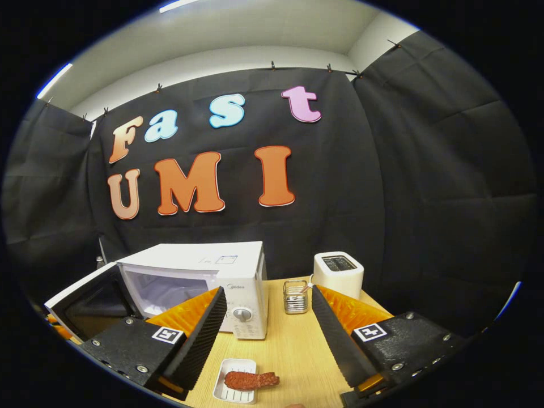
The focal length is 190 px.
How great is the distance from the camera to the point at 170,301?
431 millimetres

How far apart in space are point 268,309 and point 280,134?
0.802 metres

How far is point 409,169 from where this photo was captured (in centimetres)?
62.8

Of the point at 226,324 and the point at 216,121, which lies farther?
the point at 216,121

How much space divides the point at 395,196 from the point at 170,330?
93.5 centimetres

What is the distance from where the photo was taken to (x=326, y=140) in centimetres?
79.1

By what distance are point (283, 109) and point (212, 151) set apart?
41.8 centimetres

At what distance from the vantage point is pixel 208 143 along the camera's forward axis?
77.6 centimetres

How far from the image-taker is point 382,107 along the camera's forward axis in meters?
0.704

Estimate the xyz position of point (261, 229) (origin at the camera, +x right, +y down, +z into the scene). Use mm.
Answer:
(-45, 125, 780)

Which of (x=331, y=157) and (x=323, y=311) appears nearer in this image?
(x=323, y=311)

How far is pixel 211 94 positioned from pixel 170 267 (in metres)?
0.960

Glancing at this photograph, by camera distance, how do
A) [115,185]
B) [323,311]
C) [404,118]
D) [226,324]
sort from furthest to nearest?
[115,185]
[404,118]
[226,324]
[323,311]

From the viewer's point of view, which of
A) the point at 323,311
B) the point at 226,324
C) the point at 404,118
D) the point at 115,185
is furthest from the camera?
the point at 115,185

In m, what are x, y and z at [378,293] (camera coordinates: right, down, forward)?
(0.589, 0.552, 0.753)

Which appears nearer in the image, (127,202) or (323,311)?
(323,311)

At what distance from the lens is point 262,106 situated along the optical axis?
78.6 centimetres

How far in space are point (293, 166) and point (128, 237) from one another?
984 millimetres

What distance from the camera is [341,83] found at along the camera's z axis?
80.7 centimetres

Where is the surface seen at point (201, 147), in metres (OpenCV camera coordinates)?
(-0.332, -0.306, 0.776)

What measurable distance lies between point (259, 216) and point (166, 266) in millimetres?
486

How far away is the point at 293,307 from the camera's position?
44.6cm

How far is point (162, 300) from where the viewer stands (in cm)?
43.1
